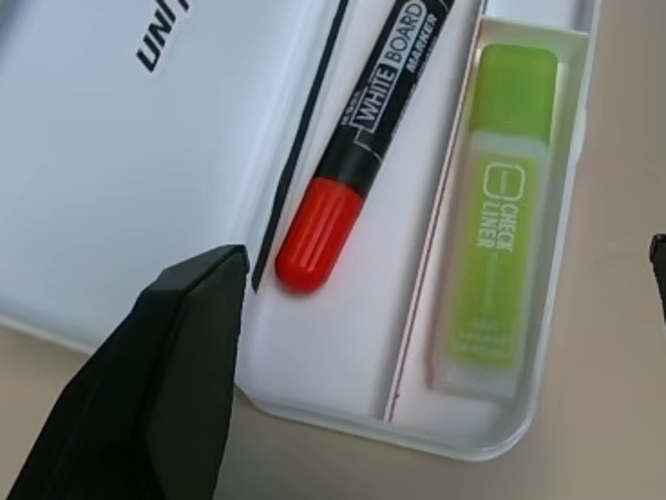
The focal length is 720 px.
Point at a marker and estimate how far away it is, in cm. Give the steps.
Position in the image: (370, 127)
Edges: (342, 112), (391, 135)
Size in the image = √((391 − 342)² + (135 − 112)²) = 54 px
Real size ≈ 1.6 cm
Distance = focal length × real size / size in the image = 720 × 1.6 / 54 = 21.3 cm
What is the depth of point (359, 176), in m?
0.21
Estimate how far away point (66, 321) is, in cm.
15.7
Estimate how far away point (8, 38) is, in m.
0.14
